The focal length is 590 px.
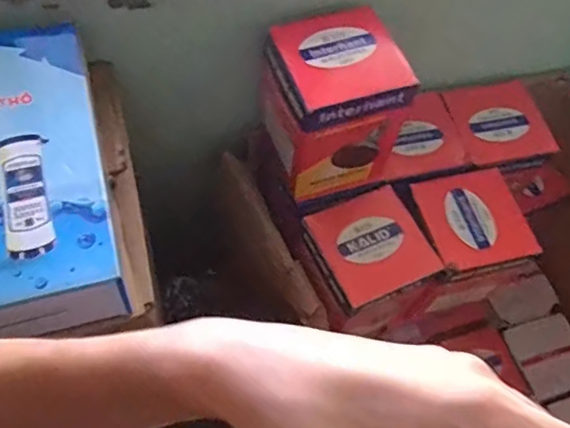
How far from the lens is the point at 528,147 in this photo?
77.3 cm

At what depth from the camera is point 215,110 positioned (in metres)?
0.703

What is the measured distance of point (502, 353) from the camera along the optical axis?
3.239 ft

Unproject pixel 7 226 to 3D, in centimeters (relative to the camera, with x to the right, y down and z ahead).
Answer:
(-21.1, 0.9, 43.6)

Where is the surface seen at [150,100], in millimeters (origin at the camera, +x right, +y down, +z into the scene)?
(-158, -134, 681)

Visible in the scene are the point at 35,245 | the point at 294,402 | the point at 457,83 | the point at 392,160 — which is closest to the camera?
the point at 294,402

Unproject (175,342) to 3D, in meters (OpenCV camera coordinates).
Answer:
(-0.041, 0.048, 0.222)

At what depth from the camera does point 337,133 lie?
0.617 metres

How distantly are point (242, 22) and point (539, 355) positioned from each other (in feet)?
2.379

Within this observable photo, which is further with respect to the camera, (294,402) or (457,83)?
(457,83)

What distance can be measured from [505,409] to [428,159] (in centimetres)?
58.1

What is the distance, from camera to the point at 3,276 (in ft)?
1.382

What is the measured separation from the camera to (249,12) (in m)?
0.617

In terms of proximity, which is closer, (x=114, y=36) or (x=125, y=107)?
(x=114, y=36)

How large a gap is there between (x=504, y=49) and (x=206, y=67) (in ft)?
1.318

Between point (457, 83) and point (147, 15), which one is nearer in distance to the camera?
point (147, 15)

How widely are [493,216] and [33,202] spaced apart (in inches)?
20.75

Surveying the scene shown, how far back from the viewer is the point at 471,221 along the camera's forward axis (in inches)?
28.14

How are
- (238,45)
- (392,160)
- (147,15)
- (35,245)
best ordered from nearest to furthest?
(35,245) → (147,15) → (238,45) → (392,160)

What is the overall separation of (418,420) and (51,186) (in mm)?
358

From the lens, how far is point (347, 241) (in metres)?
0.679

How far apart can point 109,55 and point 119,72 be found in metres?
0.027

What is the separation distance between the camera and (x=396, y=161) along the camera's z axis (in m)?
0.738
